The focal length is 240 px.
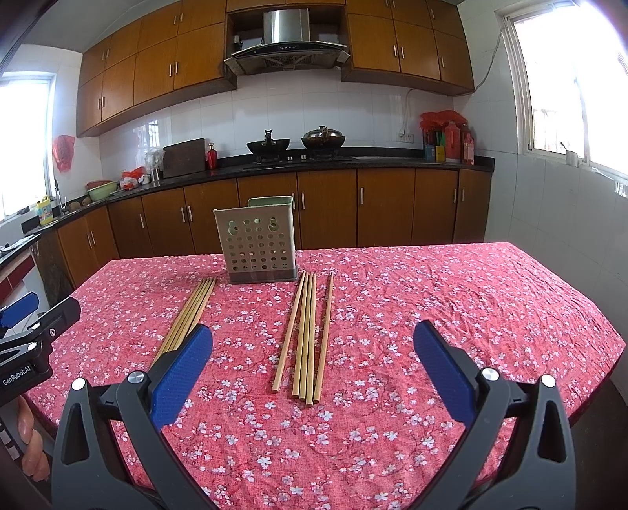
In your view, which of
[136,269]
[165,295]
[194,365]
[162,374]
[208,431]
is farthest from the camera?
[136,269]

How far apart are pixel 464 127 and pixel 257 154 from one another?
1719mm

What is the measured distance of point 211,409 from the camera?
7.89 inches

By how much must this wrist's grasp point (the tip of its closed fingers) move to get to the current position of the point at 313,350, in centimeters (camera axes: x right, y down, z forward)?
(-0.1, 7.9, 15.0)

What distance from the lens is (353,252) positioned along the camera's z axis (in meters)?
0.55

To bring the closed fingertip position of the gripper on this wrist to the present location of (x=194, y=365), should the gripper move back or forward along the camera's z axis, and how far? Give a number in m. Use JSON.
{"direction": "back", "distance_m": 0.039}

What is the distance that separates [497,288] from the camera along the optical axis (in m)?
0.37

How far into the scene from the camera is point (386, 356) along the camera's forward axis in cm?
26.7

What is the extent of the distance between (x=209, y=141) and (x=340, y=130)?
3.729 feet

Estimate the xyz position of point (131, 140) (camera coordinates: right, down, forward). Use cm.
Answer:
(-179.9, -113.2, 168.1)

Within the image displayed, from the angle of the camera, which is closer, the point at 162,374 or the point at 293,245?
the point at 162,374

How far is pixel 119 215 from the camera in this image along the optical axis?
1423mm

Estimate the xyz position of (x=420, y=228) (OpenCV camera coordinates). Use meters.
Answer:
(0.788, -0.196, 1.660)

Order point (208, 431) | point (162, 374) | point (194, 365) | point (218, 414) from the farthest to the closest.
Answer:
1. point (218, 414)
2. point (208, 431)
3. point (194, 365)
4. point (162, 374)

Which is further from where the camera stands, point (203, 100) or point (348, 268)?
point (203, 100)

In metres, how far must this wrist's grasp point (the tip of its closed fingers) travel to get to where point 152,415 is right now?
0.10

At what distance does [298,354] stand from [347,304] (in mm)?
128

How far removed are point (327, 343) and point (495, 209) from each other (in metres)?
1.98

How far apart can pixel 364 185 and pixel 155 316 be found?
142.0cm

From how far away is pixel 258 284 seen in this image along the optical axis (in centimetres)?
43.7

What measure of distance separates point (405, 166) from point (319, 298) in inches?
55.19

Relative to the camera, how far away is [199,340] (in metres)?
0.10

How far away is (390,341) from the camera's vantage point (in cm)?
28.7

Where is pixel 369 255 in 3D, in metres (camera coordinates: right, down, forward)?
(0.124, 0.002, 0.529)

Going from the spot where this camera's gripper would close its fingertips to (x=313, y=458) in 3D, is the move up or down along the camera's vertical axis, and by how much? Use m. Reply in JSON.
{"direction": "down", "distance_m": 0.142}

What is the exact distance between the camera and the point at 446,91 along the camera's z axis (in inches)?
63.89
